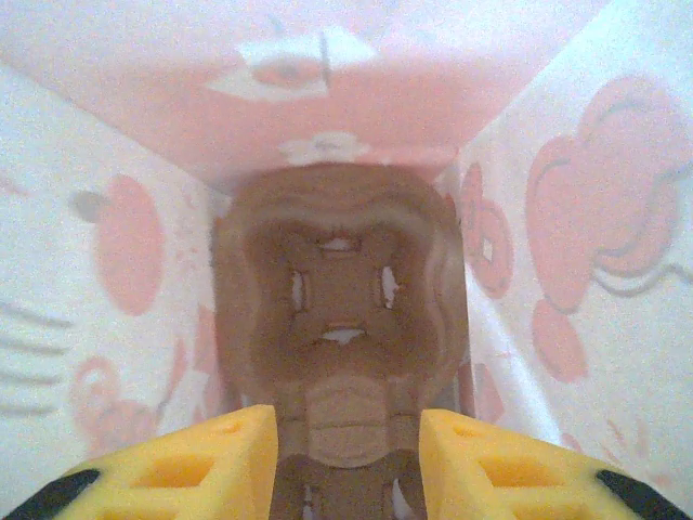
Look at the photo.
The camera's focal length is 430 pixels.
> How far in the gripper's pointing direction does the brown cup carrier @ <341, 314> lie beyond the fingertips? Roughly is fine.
12 cm
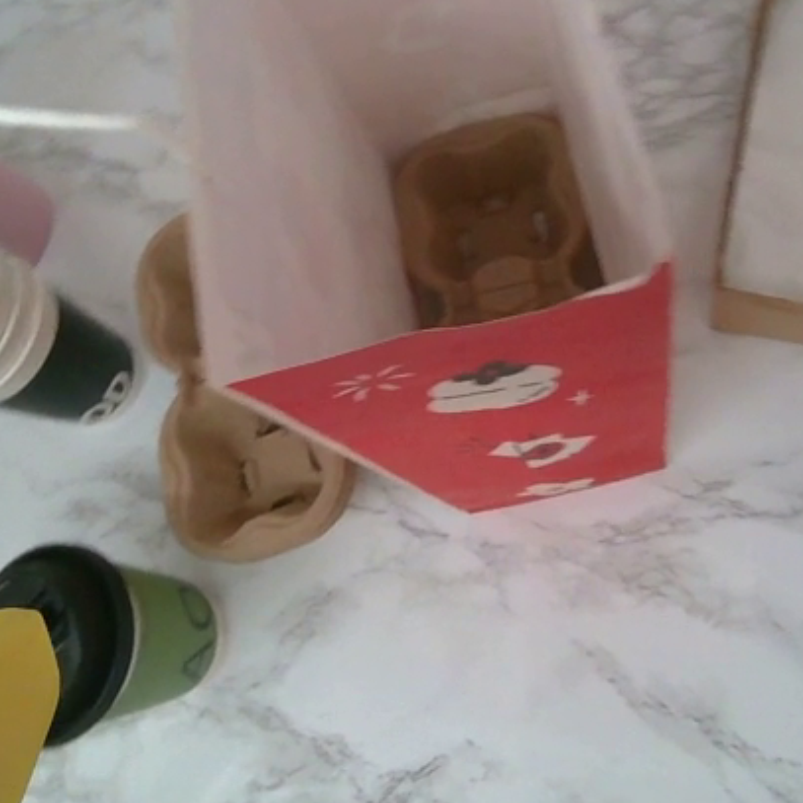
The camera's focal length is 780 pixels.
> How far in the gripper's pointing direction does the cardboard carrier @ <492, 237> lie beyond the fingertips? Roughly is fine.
39 cm
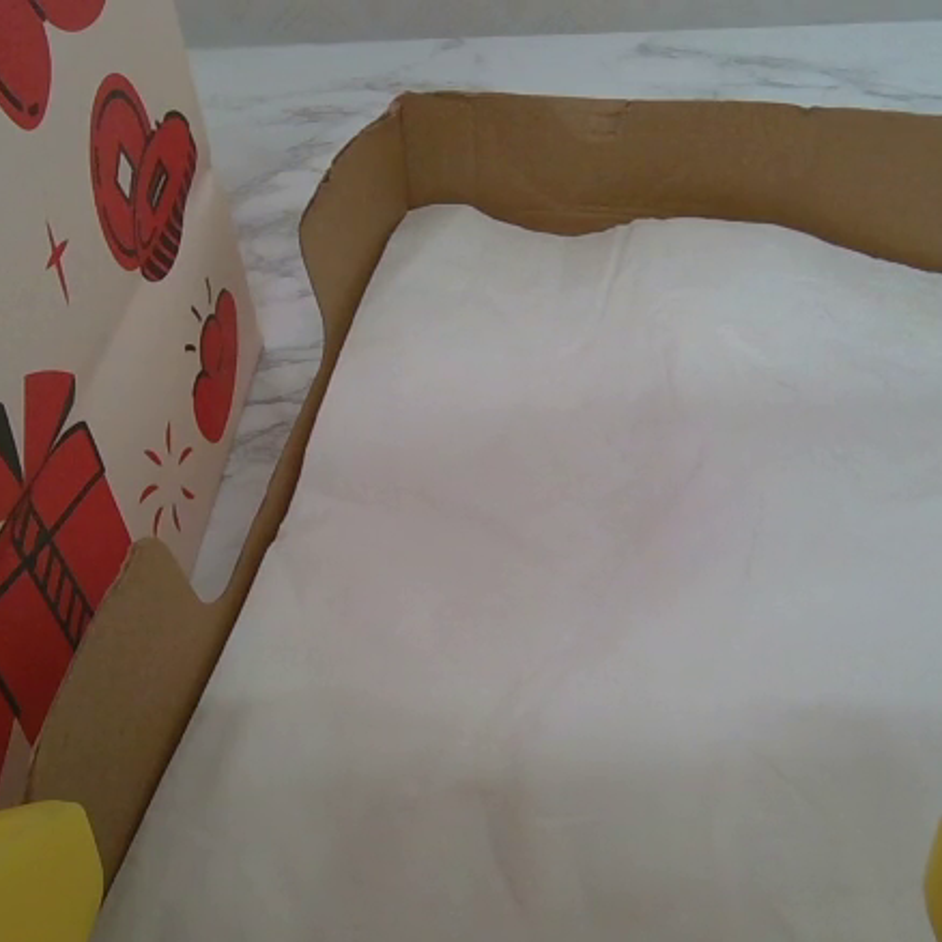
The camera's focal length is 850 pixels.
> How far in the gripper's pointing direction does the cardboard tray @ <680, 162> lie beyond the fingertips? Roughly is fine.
17 cm
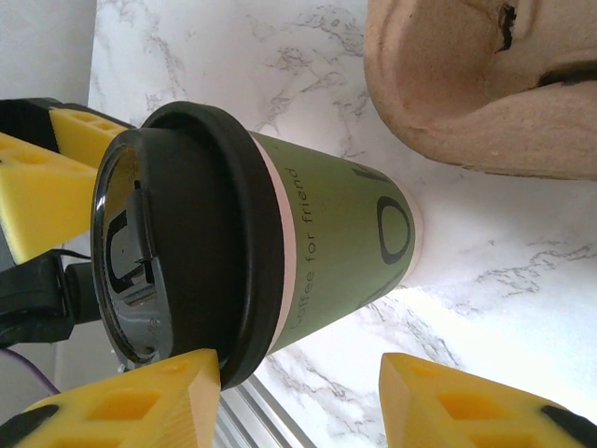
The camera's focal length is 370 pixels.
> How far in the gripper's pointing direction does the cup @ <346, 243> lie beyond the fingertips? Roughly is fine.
3 cm
